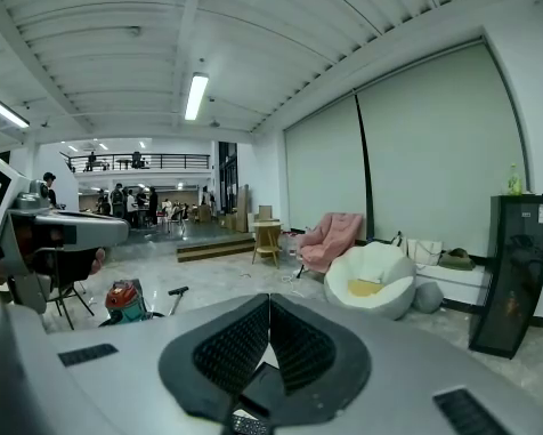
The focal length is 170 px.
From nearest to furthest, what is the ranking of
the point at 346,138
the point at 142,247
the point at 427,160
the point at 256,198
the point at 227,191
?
the point at 427,160 → the point at 346,138 → the point at 142,247 → the point at 256,198 → the point at 227,191

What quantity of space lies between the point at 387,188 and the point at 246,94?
2.565 meters

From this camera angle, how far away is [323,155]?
2.625m

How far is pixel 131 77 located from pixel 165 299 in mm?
2904

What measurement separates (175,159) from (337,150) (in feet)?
25.529

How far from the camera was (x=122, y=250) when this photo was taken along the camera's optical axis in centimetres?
292.6

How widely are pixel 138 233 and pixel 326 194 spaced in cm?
524.3

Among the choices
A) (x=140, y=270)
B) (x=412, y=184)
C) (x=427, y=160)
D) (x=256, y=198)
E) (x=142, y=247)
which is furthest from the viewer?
(x=256, y=198)

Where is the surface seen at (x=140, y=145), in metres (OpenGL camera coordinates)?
(-6.116, 3.314, -6.518)

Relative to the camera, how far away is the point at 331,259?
1857 millimetres

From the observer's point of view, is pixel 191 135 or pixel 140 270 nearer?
pixel 140 270

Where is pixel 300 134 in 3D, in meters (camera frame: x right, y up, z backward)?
(0.551, 1.558, -3.008)

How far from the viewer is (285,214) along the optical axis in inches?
138.67

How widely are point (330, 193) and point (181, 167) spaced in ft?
24.551

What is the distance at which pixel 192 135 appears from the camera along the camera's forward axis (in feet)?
11.070

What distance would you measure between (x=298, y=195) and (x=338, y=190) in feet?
3.079

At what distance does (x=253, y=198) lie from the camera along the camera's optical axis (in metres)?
4.457

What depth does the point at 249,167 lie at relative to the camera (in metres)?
4.522

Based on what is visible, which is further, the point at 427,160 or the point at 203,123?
the point at 203,123

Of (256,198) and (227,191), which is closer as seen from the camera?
(256,198)

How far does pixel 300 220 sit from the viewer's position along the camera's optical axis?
3.252 m

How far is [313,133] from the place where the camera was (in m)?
2.749

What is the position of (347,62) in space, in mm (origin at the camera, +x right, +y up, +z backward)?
(985, 1973, -1633)
